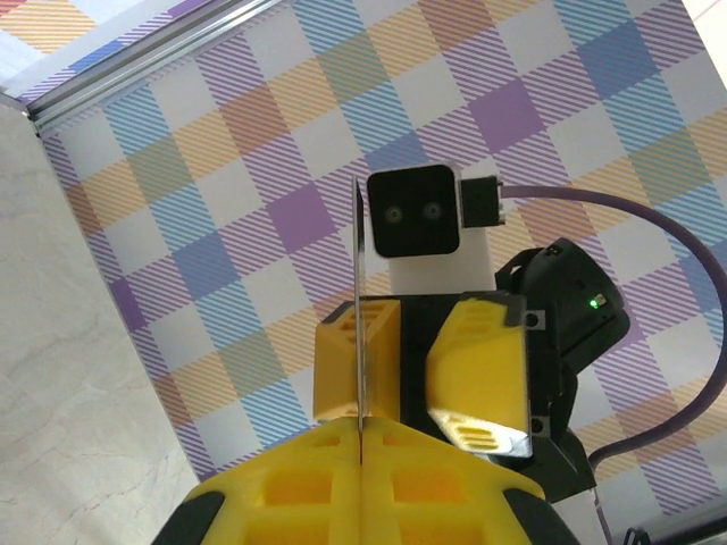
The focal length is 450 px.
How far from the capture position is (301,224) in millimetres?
710

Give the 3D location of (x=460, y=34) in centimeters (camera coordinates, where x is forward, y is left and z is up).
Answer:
(68.0, -15.9, 36.8)

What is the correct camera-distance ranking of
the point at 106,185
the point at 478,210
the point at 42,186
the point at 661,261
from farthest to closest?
the point at 106,185
the point at 661,261
the point at 42,186
the point at 478,210

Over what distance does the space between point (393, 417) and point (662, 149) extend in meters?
0.702

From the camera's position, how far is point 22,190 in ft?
1.902

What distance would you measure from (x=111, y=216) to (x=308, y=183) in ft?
1.099

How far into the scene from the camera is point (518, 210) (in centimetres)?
68.2

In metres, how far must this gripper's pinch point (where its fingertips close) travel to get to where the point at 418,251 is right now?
0.127

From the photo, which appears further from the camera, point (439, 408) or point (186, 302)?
point (186, 302)

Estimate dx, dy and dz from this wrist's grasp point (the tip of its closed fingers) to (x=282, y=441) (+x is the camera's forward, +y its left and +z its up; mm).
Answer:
(627, 122, -236)

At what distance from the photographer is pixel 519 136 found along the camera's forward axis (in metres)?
0.677

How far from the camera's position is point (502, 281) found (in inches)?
10.85

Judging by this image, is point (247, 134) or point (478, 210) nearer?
point (478, 210)

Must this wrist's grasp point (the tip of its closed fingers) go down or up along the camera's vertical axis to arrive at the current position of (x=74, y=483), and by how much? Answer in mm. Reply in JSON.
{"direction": "down", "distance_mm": 182}

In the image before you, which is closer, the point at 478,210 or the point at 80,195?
the point at 478,210

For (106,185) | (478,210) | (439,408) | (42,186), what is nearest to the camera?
(439,408)

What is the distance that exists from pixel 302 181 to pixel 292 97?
5.30 inches

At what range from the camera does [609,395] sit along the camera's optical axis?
2.213 ft

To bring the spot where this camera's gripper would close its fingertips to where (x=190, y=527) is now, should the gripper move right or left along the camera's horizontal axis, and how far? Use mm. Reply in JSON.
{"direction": "left", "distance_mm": 22}

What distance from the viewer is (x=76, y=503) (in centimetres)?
45.1

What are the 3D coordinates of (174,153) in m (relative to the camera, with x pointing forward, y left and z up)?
(0.725, 0.298, 0.196)

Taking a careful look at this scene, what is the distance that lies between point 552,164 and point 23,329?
72.8 centimetres

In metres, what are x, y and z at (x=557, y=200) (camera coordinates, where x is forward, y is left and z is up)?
(0.676, -0.305, 0.112)

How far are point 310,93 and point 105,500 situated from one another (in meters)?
0.612

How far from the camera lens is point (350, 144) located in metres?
0.700

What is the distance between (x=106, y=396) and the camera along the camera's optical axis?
0.556 meters

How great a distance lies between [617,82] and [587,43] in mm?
73
